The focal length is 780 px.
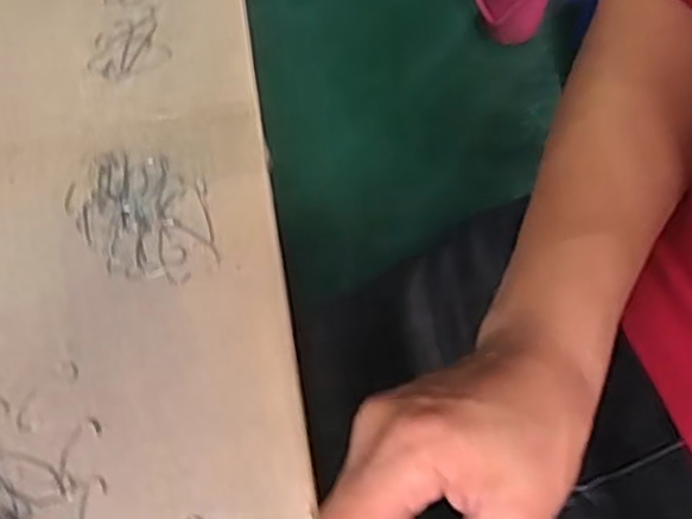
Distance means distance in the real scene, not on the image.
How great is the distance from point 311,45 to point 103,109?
41.23 inches

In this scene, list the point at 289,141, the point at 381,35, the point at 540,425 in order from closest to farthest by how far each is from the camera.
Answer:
the point at 540,425
the point at 289,141
the point at 381,35

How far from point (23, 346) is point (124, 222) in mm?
82

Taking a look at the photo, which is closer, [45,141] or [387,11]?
[45,141]

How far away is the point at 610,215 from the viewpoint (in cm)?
30.0

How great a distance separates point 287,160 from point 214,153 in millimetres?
852

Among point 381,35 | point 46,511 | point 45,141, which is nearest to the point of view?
point 46,511

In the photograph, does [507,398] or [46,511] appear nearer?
[507,398]

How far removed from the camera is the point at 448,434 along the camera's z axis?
0.793ft

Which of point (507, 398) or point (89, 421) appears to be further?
point (89, 421)

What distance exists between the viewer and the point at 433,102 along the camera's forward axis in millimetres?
1351

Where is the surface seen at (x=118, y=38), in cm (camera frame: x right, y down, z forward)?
(-13.6, -13.2, 45.6)

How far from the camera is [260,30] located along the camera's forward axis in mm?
1433

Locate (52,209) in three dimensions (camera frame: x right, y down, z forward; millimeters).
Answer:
(-159, -27, 415)

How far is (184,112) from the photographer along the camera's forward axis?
0.44 metres

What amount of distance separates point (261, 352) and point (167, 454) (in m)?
0.07

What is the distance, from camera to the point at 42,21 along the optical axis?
45.8 cm

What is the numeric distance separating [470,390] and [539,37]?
1.22 m

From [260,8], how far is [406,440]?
53.13 inches

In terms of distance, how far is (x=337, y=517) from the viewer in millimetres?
235

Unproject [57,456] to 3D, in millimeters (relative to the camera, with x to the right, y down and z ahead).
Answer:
(-140, 95, 374)

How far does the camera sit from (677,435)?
35.0 cm

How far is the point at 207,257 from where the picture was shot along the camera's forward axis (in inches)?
16.18
